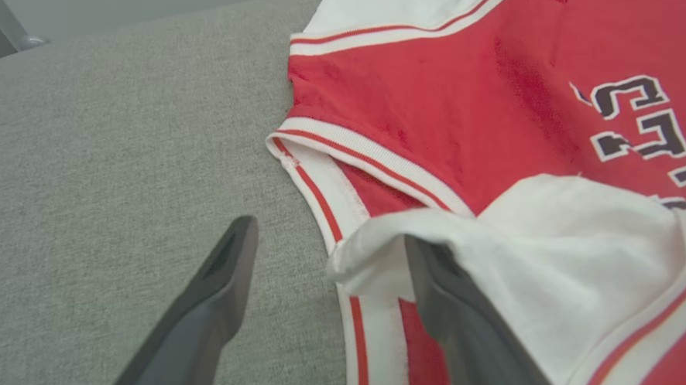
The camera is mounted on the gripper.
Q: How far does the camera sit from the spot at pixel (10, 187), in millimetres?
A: Approximately 186 mm
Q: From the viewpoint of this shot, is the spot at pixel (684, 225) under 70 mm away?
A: No
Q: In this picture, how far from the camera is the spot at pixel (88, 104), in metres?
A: Approximately 0.221 m
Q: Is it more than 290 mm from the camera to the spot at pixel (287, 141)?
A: No
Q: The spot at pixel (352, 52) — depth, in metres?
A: Approximately 0.219 m
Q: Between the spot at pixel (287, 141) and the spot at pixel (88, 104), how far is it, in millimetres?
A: Approximately 134 mm
